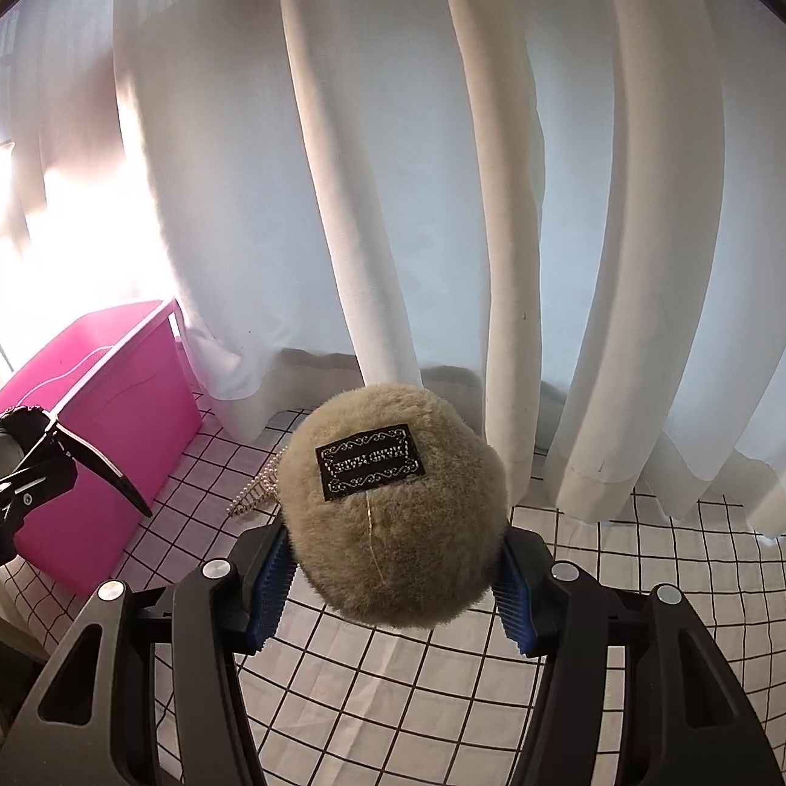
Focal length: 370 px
**Question:** Where the beige plush ball is the reference, is the pink bin @ column 110, row 378 right or left of it in the photo?
**Answer:** left

**Question:** Is the beige plush ball over 40 mm wide?
**Answer:** yep

**Question:** hey, quick one: if someone slid the beige plush ball over to the pink bin @ column 110, row 378, would it be getting closer to the camera or farther from it?
**Answer:** farther

**Question:** Say whether the pink bin @ column 110, row 378 appears up or down from the beige plush ball in the image.
**Answer:** up

